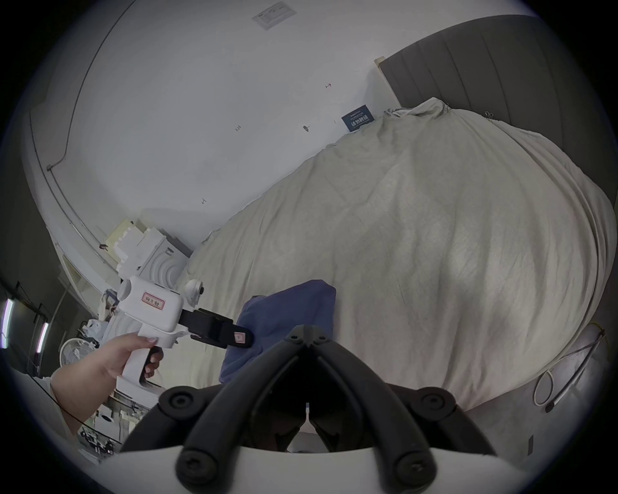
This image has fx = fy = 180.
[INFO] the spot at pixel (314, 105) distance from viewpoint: 88.9cm.
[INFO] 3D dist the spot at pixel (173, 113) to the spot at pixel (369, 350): 162.2cm.
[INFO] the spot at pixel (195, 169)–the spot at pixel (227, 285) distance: 109.9cm.
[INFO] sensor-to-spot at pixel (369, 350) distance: 20.8cm.
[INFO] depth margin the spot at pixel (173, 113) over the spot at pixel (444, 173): 53.1cm.
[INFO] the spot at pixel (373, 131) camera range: 67.3cm.
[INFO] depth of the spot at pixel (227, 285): 56.1cm.
